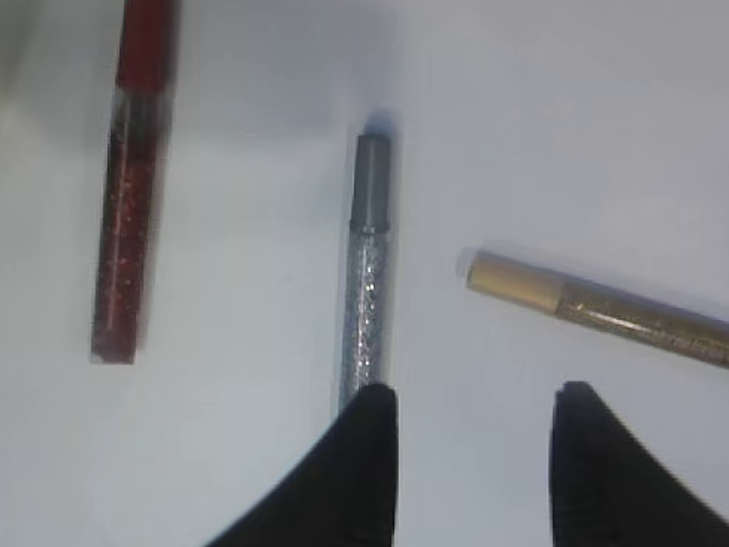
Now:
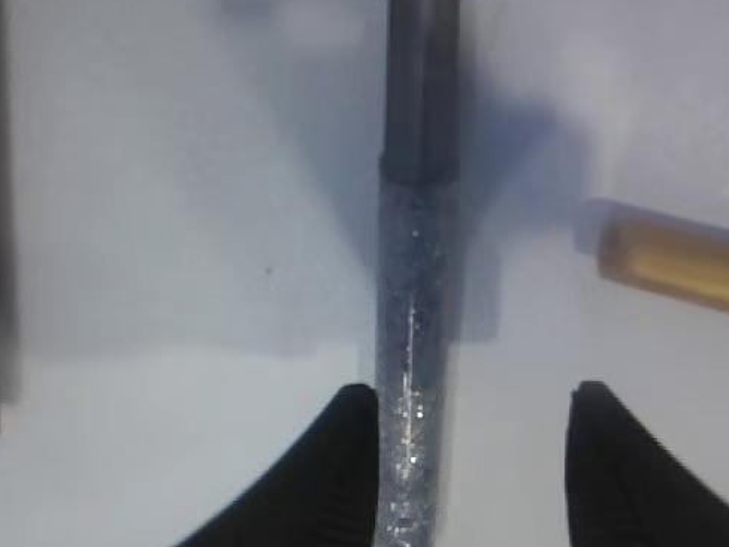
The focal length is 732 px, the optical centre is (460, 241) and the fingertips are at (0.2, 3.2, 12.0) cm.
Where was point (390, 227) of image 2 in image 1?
[354, 256]
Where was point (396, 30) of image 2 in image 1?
[359, 157]
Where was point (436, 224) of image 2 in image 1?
[378, 254]
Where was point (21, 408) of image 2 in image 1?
[146, 352]
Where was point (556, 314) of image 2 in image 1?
[444, 310]
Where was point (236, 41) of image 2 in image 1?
[281, 155]
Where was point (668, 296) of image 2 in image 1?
[503, 300]
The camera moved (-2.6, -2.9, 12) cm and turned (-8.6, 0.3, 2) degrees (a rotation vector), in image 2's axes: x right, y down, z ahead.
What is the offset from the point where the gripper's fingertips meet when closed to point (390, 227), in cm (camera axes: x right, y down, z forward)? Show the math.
Match in image 1: (354, 256)
Lens distortion: small
With the camera's turn undone = (354, 256) rotated by (8.6, -0.3, -2) degrees = (348, 149)
Disparity in y = 149 - 227 = -78 px
Pixels from centre = 149 - 241 = -92 px
Depth = (focal length × move down - pixels from centre × move ahead) / disparity = (732 × (-2.9) - (-92) × 12) / (-78) = (-2122.8 - (-1104)) / (-78) = -1018.8 / (-78) = 13.1 cm
Right of the camera = (x - centre x) × depth / focal length = (390 - 460) × 13.1 / 732 = -1.3 cm
Down from the camera = (y - centre y) × depth / focal length = (227 - 241) × 13.1 / 732 = -0.3 cm
From the fingertips = (right, down, depth) - fingertips = (-1.3, -0.3, 13.1) - (0.2, 3.2, 12.0) = (-1.5, -3.5, 1.1) cm
Between the fingers? no
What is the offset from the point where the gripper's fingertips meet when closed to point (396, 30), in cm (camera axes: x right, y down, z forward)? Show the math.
Match in image 1: (359, 157)
Lens distortion: small
With the camera's turn undone = (359, 157) rotated by (8.6, -0.3, -2) degrees = (347, 47)
Disparity in x = 347 - 396 = -49 px
Pixels from centre = 347 - 460 = -113 px
Depth = (focal length × move right - pixels from centre × move ahead) / disparity = (732 × (-2.6) - (-113) × 12) / (-49) = (-1903.2 - (-1356)) / (-49) = -547.2 / (-49) = 11.2 cm
Right of the camera = (x - centre x) × depth / focal length = (396 - 460) × 11.2 / 732 = -1.0 cm
Down from the camera = (y - centre y) × depth / focal length = (30 - 241) × 11.2 / 732 = -3.2 cm
From the fingertips = (right, down, depth) - fingertips = (-1.0, -3.2, 11.2) - (0.2, 3.2, 12.0) = (-1.2, -6.4, -0.8) cm
Between the fingers? no
